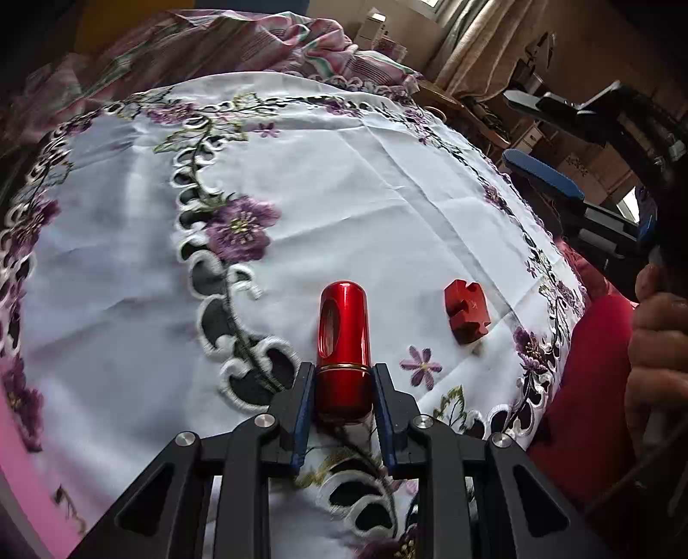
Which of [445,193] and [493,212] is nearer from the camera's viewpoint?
[445,193]

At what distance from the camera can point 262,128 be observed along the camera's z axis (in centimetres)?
23.0

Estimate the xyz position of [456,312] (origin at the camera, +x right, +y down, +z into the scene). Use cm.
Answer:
(8.6, 0.9, 18.5)

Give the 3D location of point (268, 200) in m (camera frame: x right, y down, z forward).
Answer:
(-0.055, -0.075, 0.183)

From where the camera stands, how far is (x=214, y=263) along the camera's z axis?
140mm

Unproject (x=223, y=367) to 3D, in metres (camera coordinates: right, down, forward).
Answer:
(-0.057, 0.032, 0.116)

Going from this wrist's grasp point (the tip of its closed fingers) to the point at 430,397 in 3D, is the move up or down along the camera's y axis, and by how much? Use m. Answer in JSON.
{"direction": "down", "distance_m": 0.024}

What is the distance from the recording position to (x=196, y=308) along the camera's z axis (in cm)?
12.4

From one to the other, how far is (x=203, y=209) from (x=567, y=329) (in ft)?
1.452

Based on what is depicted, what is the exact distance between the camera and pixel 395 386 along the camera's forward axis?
0.143 metres

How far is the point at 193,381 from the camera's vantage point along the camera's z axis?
0.350 feet

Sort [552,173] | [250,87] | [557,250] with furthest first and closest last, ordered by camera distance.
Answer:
[557,250]
[250,87]
[552,173]

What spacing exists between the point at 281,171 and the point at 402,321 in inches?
6.31

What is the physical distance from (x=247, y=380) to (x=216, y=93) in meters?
0.362

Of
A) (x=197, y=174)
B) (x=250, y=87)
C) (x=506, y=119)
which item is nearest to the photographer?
(x=197, y=174)

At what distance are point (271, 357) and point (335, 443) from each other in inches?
2.11

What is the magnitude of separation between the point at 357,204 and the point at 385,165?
0.098m

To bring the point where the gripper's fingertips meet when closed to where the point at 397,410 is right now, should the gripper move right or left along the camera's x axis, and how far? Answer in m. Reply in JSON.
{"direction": "right", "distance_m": 0.020}

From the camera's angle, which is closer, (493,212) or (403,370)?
(403,370)

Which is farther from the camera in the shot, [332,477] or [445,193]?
[445,193]

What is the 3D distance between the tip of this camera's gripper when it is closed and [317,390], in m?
0.021

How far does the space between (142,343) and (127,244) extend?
0.227ft

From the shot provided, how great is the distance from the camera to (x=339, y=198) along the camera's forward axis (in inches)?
8.37

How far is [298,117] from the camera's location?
256 mm

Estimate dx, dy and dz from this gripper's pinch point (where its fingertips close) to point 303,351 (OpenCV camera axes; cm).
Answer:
(-2.0, -0.8, 0.5)

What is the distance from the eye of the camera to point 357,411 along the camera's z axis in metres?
0.107

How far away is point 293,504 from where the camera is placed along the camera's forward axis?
0.304 ft
